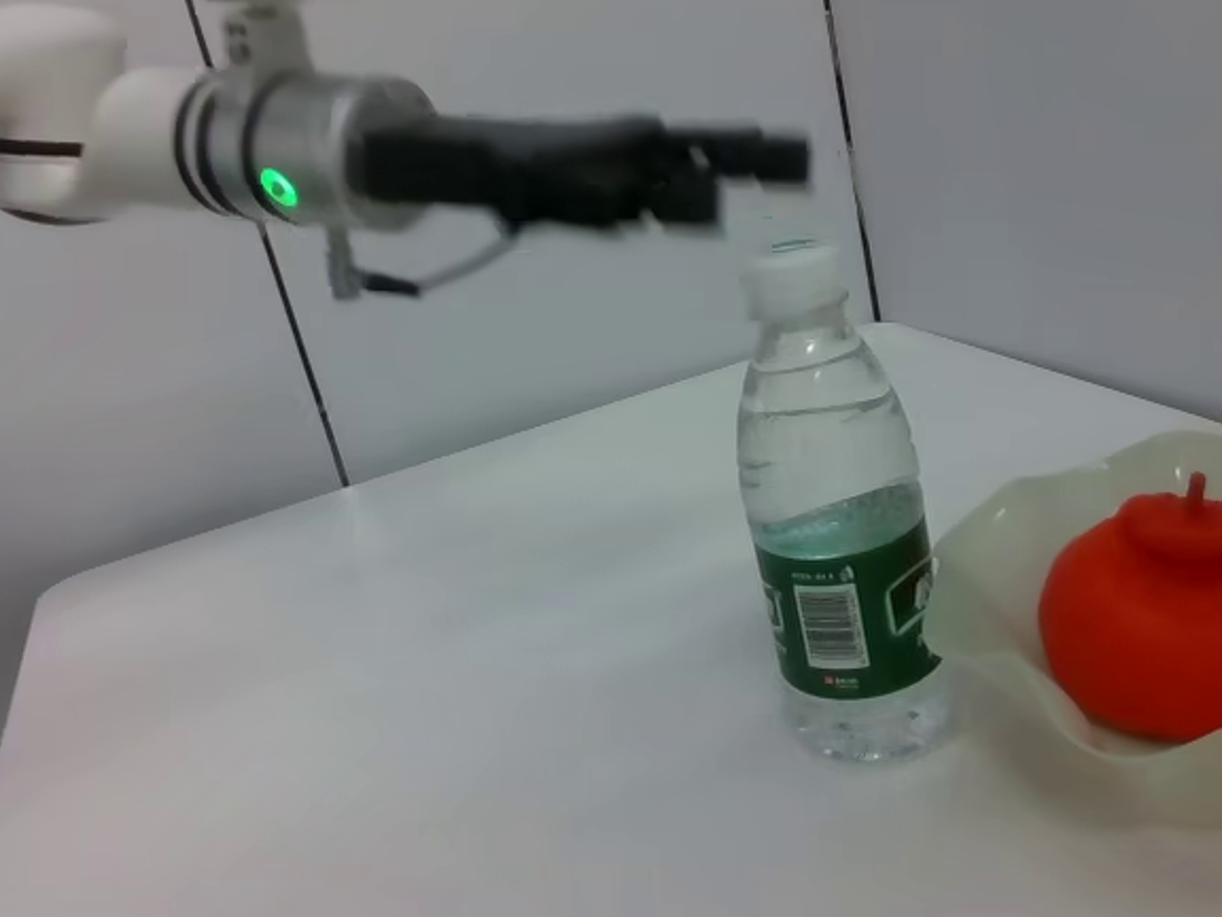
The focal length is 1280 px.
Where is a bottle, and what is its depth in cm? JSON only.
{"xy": [832, 497], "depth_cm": 42.1}
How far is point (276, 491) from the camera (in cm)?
86.6
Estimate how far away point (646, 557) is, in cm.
65.4
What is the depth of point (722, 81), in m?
0.879
